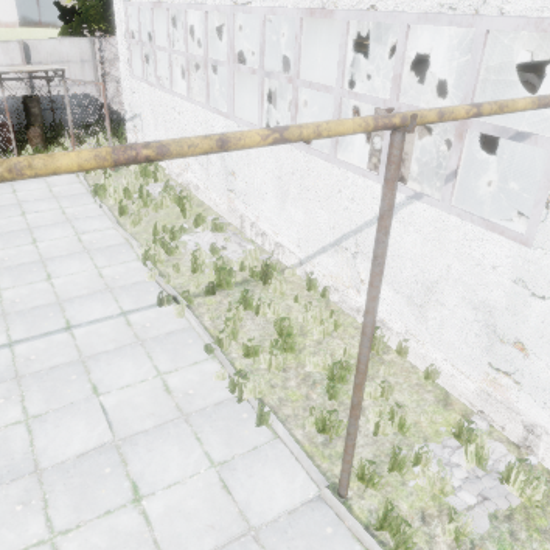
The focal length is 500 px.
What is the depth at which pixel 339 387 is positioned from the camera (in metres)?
7.88

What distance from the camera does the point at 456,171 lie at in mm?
6892

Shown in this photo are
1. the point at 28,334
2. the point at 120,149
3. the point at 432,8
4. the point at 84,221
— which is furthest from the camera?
the point at 84,221

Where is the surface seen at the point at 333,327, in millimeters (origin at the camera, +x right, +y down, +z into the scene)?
(1036, 939, 9188)

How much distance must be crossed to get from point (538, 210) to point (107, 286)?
25.7 ft

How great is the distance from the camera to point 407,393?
7.84m

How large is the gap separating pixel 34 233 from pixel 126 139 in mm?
9058

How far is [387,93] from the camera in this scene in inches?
575

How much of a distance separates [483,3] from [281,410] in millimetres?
5879

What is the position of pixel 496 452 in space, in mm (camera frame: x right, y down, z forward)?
(2933, 2367, 6904)

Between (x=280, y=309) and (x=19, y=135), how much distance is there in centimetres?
1574

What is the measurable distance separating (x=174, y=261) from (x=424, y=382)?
5.98 m

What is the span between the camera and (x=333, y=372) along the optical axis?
7.84 m

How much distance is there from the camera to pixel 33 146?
18.2m

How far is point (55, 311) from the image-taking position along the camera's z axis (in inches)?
366

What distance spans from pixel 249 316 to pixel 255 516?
4150 millimetres

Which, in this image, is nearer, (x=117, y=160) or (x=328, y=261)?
(x=117, y=160)

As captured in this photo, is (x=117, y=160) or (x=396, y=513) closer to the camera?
(x=117, y=160)

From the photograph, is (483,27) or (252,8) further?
(252,8)

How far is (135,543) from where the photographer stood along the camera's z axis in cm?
551

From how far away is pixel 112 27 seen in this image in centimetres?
2333

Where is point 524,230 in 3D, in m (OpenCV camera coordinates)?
(3.15, -0.57, 6.52)

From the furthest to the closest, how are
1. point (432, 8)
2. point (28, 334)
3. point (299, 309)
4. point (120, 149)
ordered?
point (299, 309)
point (28, 334)
point (432, 8)
point (120, 149)
